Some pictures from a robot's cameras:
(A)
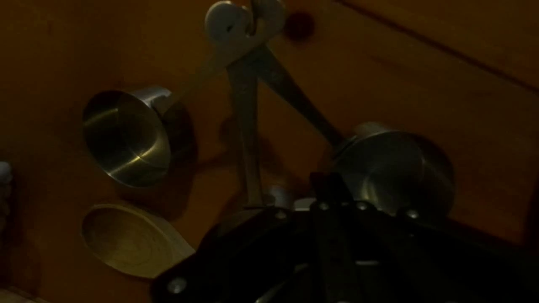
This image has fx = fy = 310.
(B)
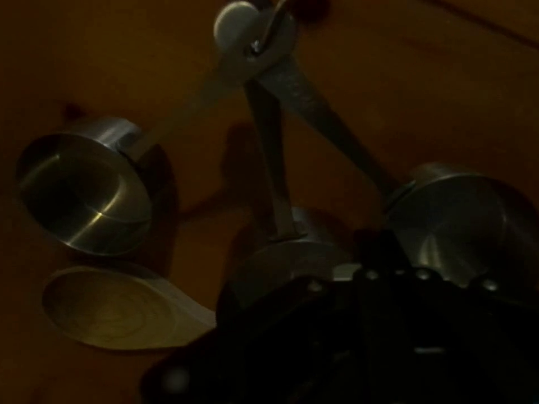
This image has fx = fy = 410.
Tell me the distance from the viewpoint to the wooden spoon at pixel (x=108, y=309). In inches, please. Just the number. 9.6
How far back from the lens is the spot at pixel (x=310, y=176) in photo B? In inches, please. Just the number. 8.7
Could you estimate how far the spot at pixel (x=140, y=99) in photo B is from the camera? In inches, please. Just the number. 8.0
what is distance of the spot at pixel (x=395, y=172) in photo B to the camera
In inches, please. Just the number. 8.7
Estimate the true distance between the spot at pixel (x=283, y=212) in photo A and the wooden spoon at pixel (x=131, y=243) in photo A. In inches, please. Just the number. 6.6
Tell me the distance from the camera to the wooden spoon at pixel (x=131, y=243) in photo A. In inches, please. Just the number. 9.2
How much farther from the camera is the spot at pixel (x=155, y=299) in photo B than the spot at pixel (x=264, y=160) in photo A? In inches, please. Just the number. 1.3
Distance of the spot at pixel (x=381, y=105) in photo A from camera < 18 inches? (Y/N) Y
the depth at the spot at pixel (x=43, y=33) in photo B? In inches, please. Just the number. 7.5
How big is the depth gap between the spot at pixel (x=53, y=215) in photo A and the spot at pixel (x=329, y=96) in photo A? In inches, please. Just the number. 1.9
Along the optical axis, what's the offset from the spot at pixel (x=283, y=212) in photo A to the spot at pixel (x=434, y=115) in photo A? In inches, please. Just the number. 2.7
